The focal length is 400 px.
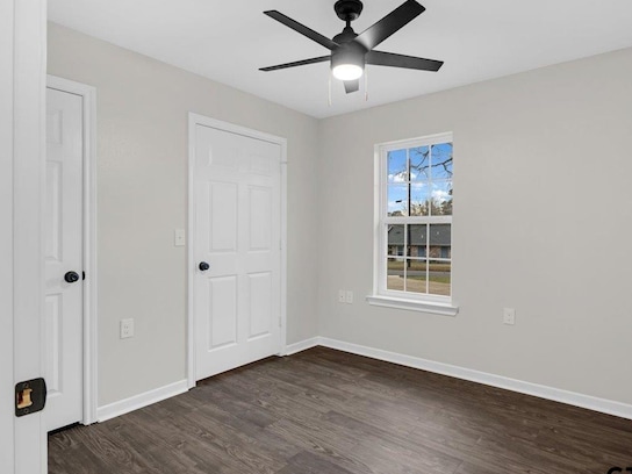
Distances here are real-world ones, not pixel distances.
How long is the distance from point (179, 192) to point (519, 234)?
8.63ft

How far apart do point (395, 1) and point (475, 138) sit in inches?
59.3

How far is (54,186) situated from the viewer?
2.47 meters

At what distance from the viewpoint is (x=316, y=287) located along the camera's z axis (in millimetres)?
4347

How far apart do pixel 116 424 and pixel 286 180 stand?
2.44 meters

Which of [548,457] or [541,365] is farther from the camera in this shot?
[541,365]

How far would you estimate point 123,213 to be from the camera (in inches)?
109

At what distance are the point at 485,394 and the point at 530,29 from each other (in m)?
2.53

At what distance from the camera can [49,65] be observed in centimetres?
244

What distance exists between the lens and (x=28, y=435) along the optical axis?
753 millimetres

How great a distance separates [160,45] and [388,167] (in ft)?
7.30

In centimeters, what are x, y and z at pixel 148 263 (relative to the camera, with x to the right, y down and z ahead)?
(-119, 19, 290)

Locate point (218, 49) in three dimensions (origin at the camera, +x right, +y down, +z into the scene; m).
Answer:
(-0.65, -1.27, 2.75)

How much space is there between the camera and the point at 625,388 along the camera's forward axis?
2.58m

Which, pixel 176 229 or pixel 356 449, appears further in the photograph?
pixel 176 229

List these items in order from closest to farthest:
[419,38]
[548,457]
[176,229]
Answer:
[548,457]
[419,38]
[176,229]

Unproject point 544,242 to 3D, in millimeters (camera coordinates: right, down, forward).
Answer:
(1706, 40, 2909)

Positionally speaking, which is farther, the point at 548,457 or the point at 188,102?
the point at 188,102

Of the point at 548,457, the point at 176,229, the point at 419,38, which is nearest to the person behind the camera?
the point at 548,457

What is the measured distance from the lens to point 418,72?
3.03 metres

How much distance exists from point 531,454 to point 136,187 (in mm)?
2963

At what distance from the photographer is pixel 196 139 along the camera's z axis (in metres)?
3.21

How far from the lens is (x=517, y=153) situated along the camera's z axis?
303cm
